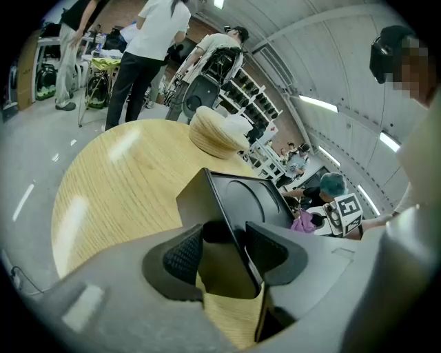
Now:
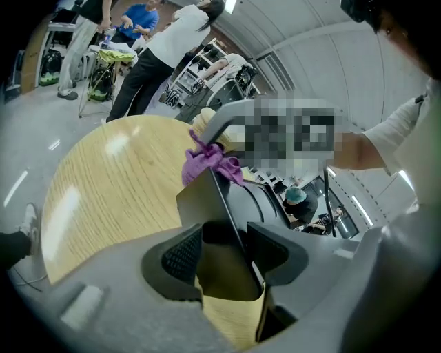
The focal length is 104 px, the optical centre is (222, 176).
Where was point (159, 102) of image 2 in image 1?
[157, 103]
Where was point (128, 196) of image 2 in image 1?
[129, 201]
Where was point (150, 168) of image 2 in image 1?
[150, 172]
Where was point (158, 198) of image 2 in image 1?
[160, 201]
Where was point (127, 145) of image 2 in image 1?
[126, 152]
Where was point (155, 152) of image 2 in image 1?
[153, 155]
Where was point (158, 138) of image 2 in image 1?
[156, 142]
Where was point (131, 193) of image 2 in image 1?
[133, 198]
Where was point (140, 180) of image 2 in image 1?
[141, 185]
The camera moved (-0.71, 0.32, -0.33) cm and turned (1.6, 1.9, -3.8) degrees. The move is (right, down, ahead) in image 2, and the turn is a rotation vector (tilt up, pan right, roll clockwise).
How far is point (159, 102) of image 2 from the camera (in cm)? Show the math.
Match in image 1: (157, 103)
Lens distortion: too large to triangulate
Depth by eye ≈ 191.9 cm
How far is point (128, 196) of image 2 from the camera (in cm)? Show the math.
Match in image 1: (129, 201)
Lens distortion: too large to triangulate
Depth by eye ≈ 12.1 cm
